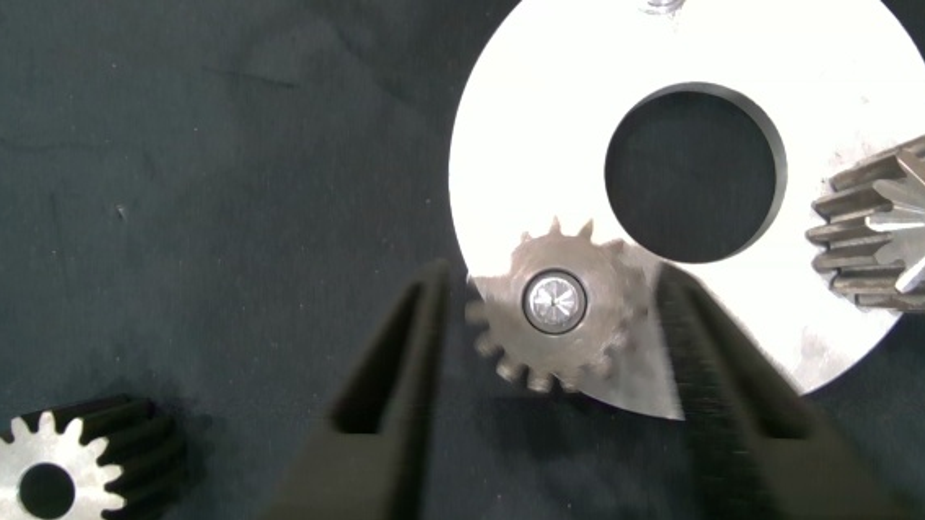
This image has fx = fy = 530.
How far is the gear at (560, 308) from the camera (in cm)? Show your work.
Physical span: about 3.5 cm
Edge pixels: (515, 253), (612, 370)
Span in the image = sqrt((612 - 515)^2 + (370 - 253)^2) = 152 px
Depth = focal length * physical span / span in the image = 530 * 3.5 / 152 = 12.2 cm
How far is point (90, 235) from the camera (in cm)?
16.0
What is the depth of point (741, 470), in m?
0.078
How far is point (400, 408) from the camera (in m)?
0.083
